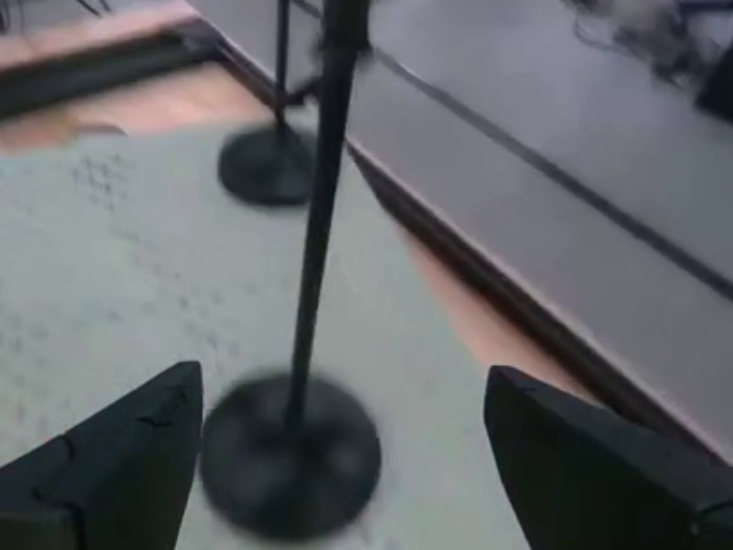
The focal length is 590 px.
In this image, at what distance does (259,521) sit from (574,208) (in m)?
2.103

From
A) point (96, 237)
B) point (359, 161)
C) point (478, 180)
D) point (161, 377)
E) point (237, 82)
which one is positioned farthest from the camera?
point (478, 180)

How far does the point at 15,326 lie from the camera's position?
0.769 feet

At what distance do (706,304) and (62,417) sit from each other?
2.034 m

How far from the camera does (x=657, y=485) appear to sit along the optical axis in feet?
0.221

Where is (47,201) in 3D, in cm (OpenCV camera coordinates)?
(-16.7, -3.9, 28.8)

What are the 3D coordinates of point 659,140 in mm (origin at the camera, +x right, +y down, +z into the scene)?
(1162, -539, 2522)

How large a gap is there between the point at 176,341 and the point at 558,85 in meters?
2.780

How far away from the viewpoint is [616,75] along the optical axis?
284.9 cm

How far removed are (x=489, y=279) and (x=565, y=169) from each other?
1927 mm

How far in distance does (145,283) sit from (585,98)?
2736 millimetres

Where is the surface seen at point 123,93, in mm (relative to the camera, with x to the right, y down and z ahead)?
(-273, -205, 633)

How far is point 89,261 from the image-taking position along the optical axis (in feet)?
0.873

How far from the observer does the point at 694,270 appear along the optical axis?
2002 mm

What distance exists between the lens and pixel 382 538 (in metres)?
0.204

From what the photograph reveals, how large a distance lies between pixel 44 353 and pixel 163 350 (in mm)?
49

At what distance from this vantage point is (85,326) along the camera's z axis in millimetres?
242

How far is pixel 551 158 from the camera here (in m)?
2.332

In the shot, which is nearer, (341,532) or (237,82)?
(341,532)

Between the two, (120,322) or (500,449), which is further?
(120,322)

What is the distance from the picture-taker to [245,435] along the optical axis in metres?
0.203

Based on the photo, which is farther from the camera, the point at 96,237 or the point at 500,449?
the point at 96,237

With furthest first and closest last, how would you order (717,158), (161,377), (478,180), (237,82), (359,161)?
(717,158) → (478,180) → (237,82) → (359,161) → (161,377)
